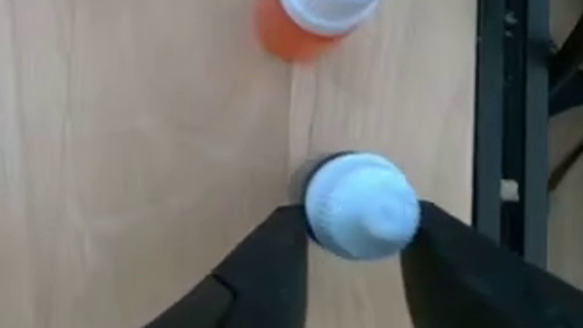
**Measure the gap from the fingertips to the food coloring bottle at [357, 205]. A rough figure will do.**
2 cm.

